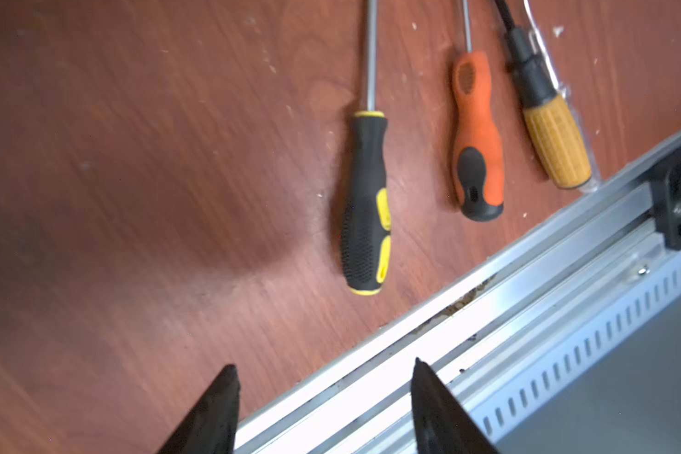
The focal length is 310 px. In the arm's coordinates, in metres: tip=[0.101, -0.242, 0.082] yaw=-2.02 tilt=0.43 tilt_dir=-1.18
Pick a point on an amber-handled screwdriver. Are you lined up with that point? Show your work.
Amber-handled screwdriver: pixel (555, 142)
Going straight down, the gripper lands at: (284, 276)
Offset right in the image ≈ 0.157 m
Offset up in the image ≈ 0.066 m
Image right, in the arm's axes = (cos(yaw), sin(yaw)) = (cos(-2.02), sin(-2.02)) = (-0.434, -0.901)
Image up, in the arm's axes = (-sin(yaw), cos(yaw)) = (0.901, -0.434)
Move = offset right × image right + offset up × image up = 0.157 × (-0.434, -0.901) + 0.066 × (0.901, -0.434) = (-0.009, -0.170) m
New position = tip + move = (0.101, -0.242) + (-0.009, -0.170) = (0.092, -0.412) m
Length of the move = √((-0.009)² + (-0.170)²) = 0.170 m
Lined up (within 0.02 m)? 0.170 ≥ 0.02, so no
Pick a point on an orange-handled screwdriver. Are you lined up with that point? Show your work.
Orange-handled screwdriver: pixel (478, 142)
Going straight down, the gripper lands at: (284, 276)
Offset right in the image ≈ 0.101 m
Offset up in the image ≈ 0.065 m
Image right, in the arm's axes = (cos(yaw), sin(yaw)) = (cos(-2.02), sin(-2.02)) = (-0.434, -0.901)
Image up, in the arm's axes = (-sin(yaw), cos(yaw)) = (0.901, -0.434)
Move = offset right × image right + offset up × image up = 0.101 × (-0.434, -0.901) + 0.065 × (0.901, -0.434) = (0.015, -0.119) m
New position = tip + move = (0.101, -0.242) + (0.015, -0.119) = (0.116, -0.361) m
Length of the move = √(0.015² + (-0.119)²) = 0.120 m
Lined up (within 0.02 m)? 0.120 ≥ 0.02, so no
